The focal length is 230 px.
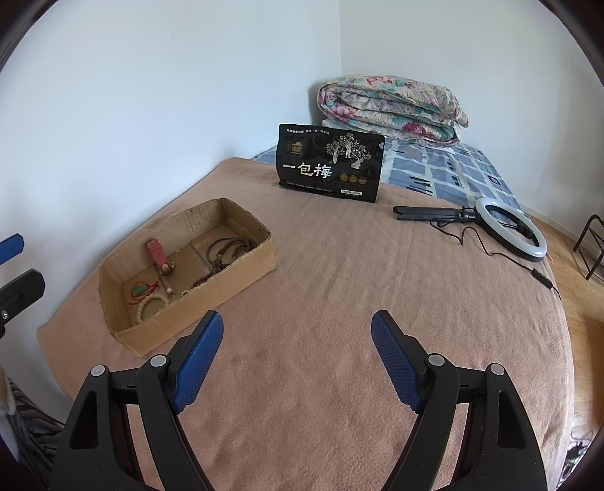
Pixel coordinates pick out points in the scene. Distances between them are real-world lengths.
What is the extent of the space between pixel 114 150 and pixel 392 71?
1500 mm

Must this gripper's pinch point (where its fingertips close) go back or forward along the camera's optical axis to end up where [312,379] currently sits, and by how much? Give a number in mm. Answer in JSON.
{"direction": "forward", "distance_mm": 98}

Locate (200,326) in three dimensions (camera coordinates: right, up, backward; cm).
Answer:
(-4.4, -3.4, -9.6)

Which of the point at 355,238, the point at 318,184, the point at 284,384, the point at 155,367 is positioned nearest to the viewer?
the point at 155,367

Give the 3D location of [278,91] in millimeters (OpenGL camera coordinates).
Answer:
(-73, 632, -765)

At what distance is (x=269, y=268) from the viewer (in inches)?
13.39

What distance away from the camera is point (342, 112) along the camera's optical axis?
37.77 inches

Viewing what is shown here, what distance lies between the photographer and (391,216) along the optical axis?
44.8 centimetres

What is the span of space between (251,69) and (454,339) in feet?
2.911

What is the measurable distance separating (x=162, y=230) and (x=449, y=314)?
471mm

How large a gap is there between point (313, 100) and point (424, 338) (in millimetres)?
1179

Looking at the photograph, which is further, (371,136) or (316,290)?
(371,136)

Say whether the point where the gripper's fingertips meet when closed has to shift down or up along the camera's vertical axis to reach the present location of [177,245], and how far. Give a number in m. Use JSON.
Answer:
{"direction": "up", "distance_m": 0.047}

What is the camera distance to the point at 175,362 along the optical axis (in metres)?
0.071

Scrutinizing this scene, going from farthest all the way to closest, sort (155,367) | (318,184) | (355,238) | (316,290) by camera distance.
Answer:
(318,184) > (355,238) > (316,290) > (155,367)

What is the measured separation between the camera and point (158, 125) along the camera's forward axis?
420mm

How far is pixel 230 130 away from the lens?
640 millimetres

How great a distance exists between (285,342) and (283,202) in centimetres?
31.6

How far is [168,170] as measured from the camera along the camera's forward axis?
499mm

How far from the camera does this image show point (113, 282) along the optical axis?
303 millimetres

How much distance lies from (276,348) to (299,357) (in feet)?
0.095

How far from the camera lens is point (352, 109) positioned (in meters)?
0.939

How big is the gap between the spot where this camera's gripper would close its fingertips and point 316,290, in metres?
0.192

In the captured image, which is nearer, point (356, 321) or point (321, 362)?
point (321, 362)

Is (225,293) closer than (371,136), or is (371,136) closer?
(225,293)

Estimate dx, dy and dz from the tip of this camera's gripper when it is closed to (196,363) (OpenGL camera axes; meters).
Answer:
(-0.041, -0.008, 0.050)

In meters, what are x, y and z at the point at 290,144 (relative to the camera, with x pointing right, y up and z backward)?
(-0.014, 0.237, -0.477)
